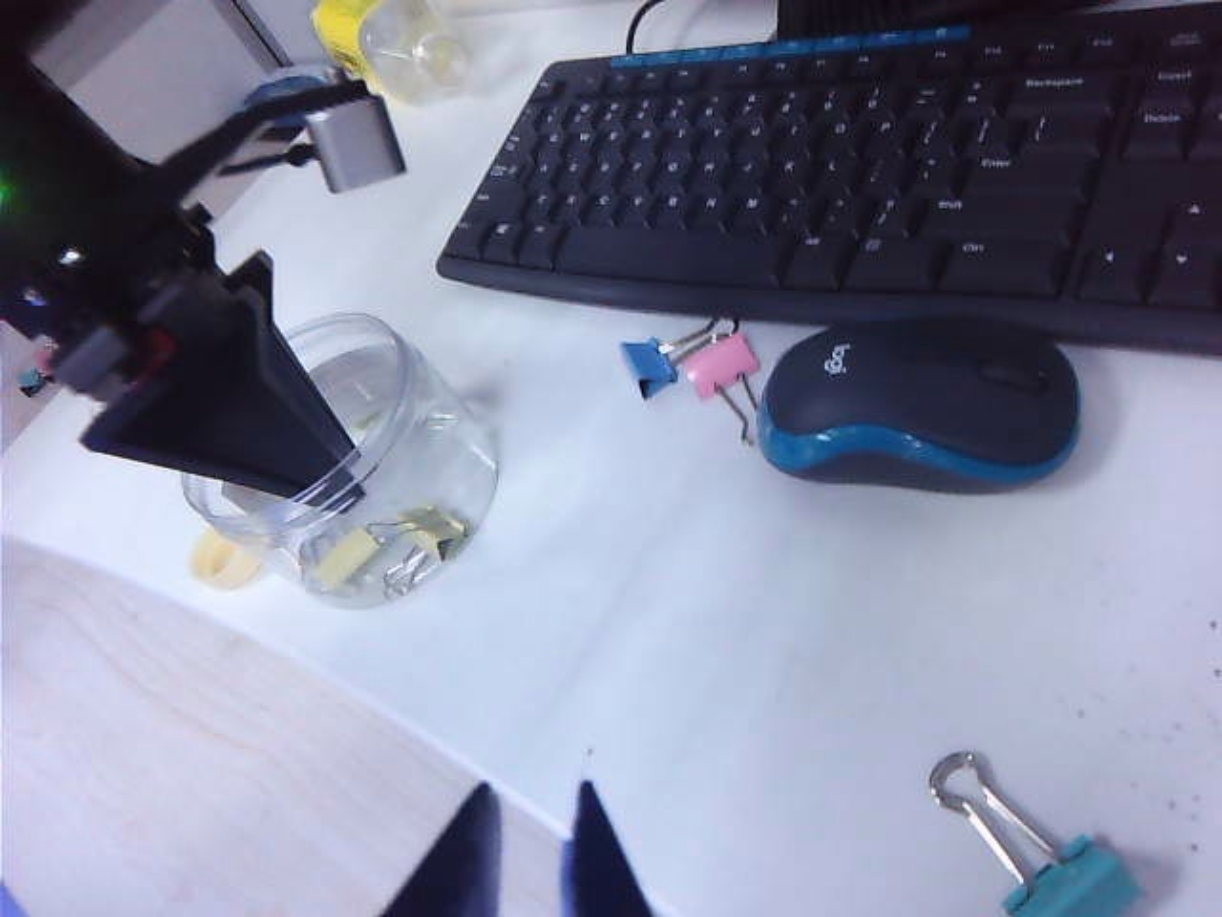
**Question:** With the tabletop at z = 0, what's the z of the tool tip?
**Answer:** 0.160 meters

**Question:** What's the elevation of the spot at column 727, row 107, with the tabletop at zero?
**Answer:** 0.031 meters

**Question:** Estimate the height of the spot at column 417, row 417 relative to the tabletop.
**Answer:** 0.053 meters

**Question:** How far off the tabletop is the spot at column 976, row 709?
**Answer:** 0.000 meters

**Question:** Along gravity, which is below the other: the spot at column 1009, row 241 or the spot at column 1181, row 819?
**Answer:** the spot at column 1181, row 819

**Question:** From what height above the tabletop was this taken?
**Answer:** 0.247 meters

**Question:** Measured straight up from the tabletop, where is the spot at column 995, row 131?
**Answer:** 0.029 meters

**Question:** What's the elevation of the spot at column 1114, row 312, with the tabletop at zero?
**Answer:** 0.017 meters

